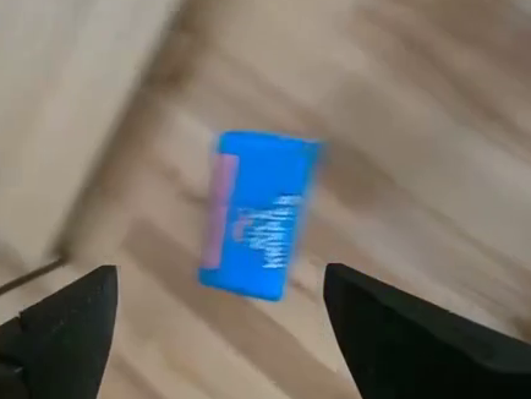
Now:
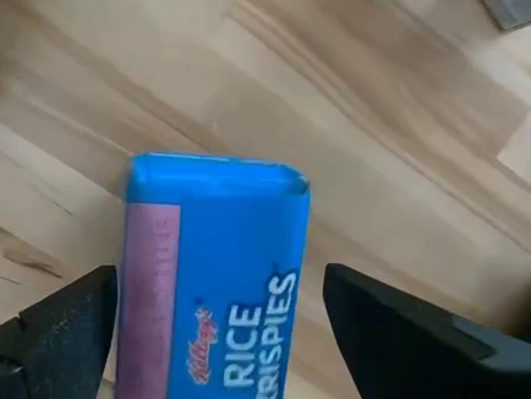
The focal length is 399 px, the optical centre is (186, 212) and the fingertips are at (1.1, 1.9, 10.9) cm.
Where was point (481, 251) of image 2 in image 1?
out of view
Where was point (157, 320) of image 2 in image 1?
[220, 210]
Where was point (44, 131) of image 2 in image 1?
[210, 116]
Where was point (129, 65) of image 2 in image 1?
[268, 72]
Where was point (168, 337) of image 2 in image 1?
[224, 219]
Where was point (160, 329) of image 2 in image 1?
[221, 215]
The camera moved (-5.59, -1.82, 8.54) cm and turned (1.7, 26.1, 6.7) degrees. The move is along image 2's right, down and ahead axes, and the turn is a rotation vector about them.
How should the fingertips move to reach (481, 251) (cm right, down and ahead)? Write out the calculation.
In image 1: out of view, so can't triangulate
Depth ~ 23.0 cm
Right of the camera ~ 17.2 cm
Down from the camera ~ 2.3 cm
From the fingertips = (right, down, depth) - fingertips = (17.2, 2.3, 23.0) - (1.1, 1.9, 10.9) = (16.1, 0.4, 12.1) cm
Would the fingertips close on that exact spot? no
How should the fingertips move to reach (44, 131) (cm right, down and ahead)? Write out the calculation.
In image 1: (210, 116)
Lens distortion: small
Without the rotation = (210, 116) rotated by (-1.7, -26.1, -6.7) degrees = (8, 130)
Shift in x = 8 - 44 = -36 px
Pixels from centre = 8 - 186 = -178 px
Depth = (focal length * move right - pixels from centre * move ahead) / shift = (399 * (-5.59) - (-178) * 8.54) / (-36) = (-2230.41 - (-1520.12)) / (-36) = -710.29 / (-36) = 19.7 cm
Right of the camera = (x - centre x) * depth / focal length = (44 - 186) * 19.7 / 399 = -7.0 cm
Down from the camera = (y - centre y) * depth / focal length = (131 - 212) * 19.7 / 399 = -4.0 cm
From the fingertips = (right, down, depth) - fingertips = (-7.0, -4.0, 19.7) - (1.1, 1.9, 10.9) = (-8.1, -5.9, 8.8) cm
Would the fingertips close on that exact spot? no
